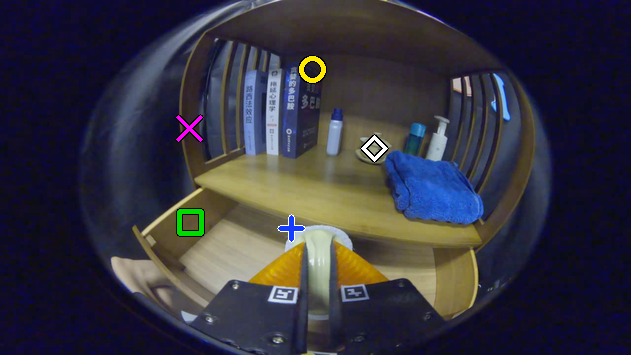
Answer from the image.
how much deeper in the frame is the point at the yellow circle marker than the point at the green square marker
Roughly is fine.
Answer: The distance from the camera to the point at the yellow circle marker exceeds that to the point at the green square marker by 8 centimeters.
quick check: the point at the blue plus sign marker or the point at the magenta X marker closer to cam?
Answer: Of the point at the magenta X marker and the point at the blue plus sign marker, the one nearer the lens is the point at the magenta X marker.
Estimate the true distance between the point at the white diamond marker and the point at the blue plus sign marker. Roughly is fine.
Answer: The Euclidean distance from the point at the white diamond marker to the point at the blue plus sign marker measures 28 centimeters.
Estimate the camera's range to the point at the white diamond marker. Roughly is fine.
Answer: The point at the white diamond marker sits 36 centimeters from the camera.
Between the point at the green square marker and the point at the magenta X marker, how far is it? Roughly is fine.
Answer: Going straight from the point at the magenta X marker to the point at the green square marker covers 20 centimeters.
